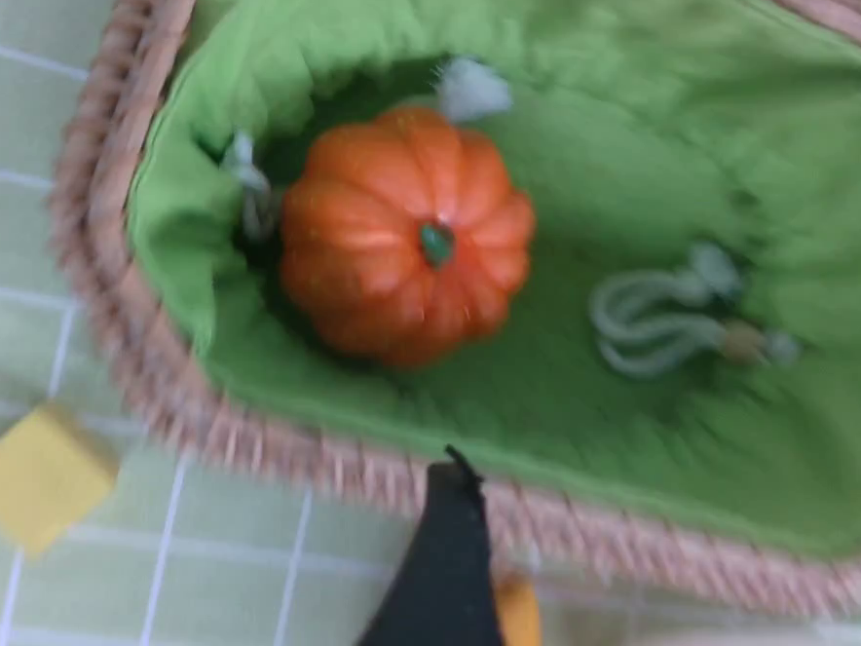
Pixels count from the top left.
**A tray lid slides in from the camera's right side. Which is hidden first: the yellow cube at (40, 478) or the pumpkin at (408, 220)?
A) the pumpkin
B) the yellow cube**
A

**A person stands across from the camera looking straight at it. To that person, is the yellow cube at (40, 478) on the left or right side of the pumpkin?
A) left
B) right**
B

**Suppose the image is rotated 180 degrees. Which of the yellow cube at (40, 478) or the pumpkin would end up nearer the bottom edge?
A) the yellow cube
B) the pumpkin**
B

